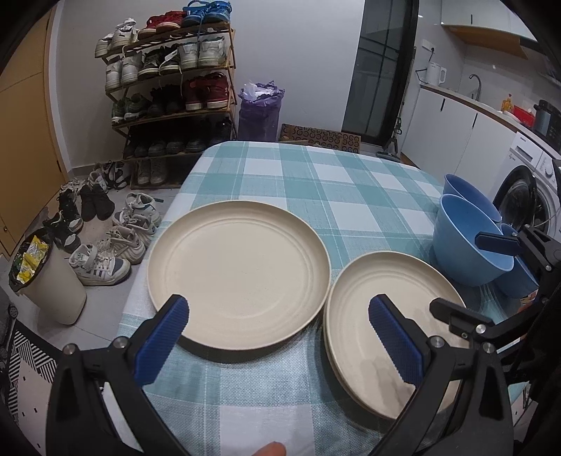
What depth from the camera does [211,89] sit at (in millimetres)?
765

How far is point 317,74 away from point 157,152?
37.40 inches

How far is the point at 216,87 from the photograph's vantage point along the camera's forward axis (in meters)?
0.769

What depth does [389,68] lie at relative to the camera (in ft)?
4.369

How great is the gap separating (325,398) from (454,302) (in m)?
0.198

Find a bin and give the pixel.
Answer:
(48, 281)

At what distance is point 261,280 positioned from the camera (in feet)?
0.754

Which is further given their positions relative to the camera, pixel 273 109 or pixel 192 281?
pixel 273 109

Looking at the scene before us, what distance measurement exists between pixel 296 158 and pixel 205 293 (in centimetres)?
38.5

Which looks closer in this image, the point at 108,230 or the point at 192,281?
the point at 192,281

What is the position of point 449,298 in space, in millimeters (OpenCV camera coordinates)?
(219, 84, 203)

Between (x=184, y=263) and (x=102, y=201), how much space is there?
1.111 metres

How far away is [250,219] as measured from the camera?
0.290m

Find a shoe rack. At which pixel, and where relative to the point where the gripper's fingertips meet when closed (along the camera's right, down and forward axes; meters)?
(171,98), offset (-0.523, -0.688, 0.669)

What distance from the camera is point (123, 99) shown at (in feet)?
2.413

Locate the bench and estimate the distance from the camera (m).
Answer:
(288, 175), 0.415 m

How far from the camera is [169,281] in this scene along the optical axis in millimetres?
206

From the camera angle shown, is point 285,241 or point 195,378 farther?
point 285,241

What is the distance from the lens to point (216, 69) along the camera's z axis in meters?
0.708
